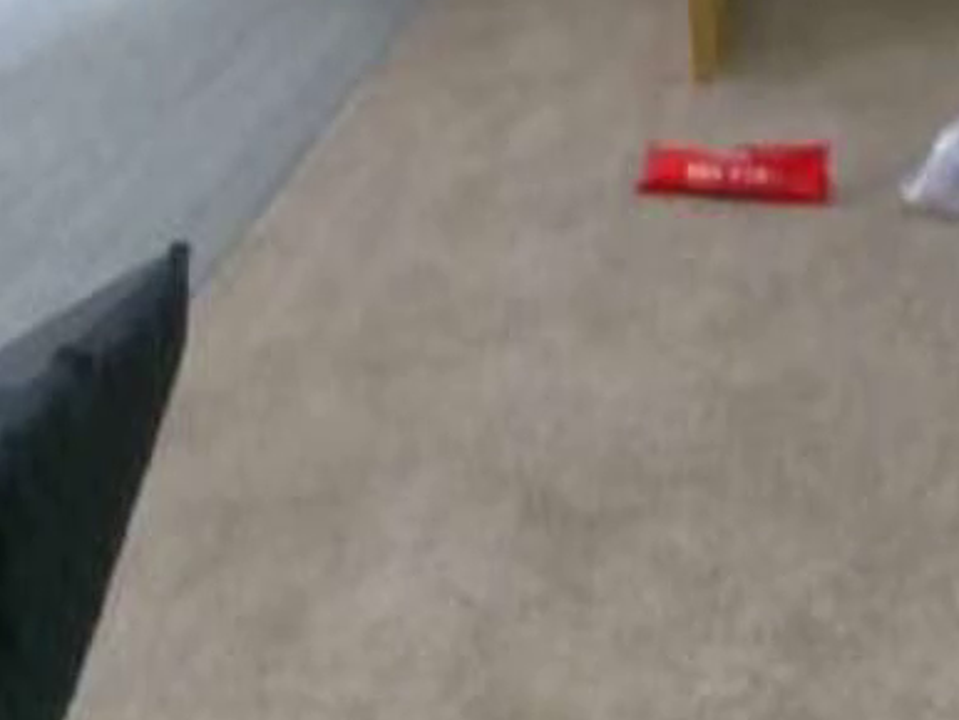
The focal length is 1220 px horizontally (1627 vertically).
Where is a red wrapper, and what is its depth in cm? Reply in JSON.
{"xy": [763, 172], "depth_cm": 132.1}
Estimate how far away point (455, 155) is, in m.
1.598
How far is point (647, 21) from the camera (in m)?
1.899
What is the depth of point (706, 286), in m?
1.205
